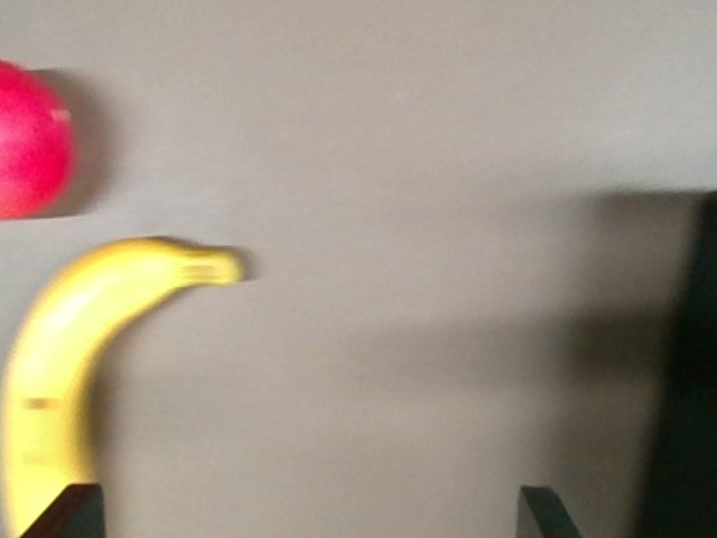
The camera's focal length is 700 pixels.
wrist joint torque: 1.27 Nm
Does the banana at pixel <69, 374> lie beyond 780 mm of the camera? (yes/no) No.
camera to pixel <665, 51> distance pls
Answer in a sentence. The distance from the camera to pixel <665, 51> is 346 mm.
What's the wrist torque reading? The wrist joint torque reads 1.27 Nm.
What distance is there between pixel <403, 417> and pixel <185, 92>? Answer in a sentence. The real-world distance between pixel <403, 417> and pixel <185, 92> is approximately 199 mm.
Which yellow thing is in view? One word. Banana
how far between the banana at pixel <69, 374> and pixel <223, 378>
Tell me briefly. Straight-line distance, the banana at pixel <69, 374> to pixel <223, 378>: 75 mm.
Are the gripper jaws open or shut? Wide open
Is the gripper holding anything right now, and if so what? No, there's nothing between the gripper's fingers.
